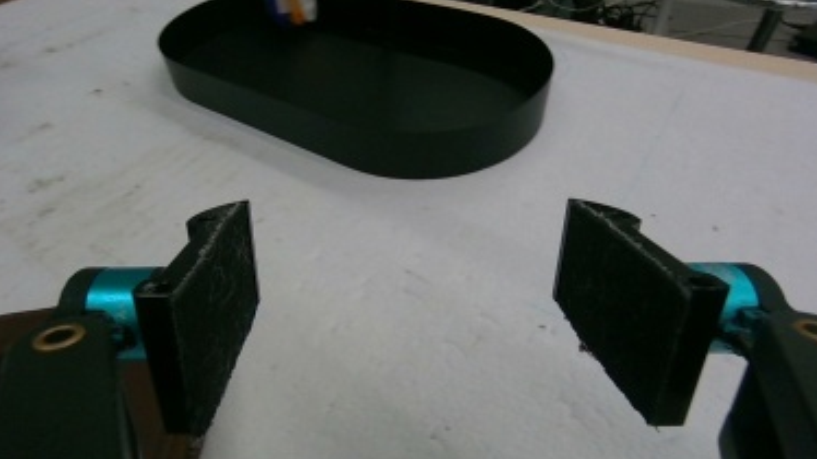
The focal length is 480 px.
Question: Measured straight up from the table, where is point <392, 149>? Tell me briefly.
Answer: Relative to the table, the height of point <392, 149> is 2 cm.

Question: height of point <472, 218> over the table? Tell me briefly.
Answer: Relative to the table, the height of point <472, 218> is 0 cm.

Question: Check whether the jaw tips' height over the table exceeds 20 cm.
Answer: No.

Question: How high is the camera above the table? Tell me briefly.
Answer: The camera is 16 cm above the table.

